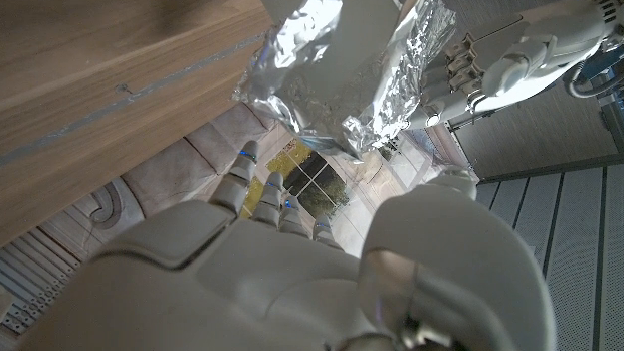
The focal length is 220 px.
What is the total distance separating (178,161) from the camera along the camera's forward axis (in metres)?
0.57

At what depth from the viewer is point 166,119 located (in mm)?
435

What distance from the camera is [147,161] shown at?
21.28 inches

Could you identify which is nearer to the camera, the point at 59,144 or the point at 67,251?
the point at 59,144

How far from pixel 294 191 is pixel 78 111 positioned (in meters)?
0.47

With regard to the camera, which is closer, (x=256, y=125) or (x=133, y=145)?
(x=133, y=145)

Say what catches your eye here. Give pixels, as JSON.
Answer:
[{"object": "foil", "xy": [377, 67]}]

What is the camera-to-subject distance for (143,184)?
20.84 inches

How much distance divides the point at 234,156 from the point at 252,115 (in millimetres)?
129

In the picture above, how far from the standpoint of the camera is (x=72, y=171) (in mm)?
360

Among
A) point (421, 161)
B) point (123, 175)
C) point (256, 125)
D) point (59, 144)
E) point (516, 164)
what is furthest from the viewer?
point (516, 164)

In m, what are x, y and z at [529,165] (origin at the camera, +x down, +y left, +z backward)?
(-0.087, -2.080, -2.105)

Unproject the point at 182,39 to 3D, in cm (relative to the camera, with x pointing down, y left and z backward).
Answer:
(-15.8, 16.4, -29.0)

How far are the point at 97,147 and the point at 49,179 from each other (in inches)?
2.89

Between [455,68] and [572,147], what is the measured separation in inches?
100.78

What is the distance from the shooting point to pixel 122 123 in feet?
1.14

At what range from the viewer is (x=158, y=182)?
542 millimetres

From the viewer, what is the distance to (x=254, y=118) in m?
0.67
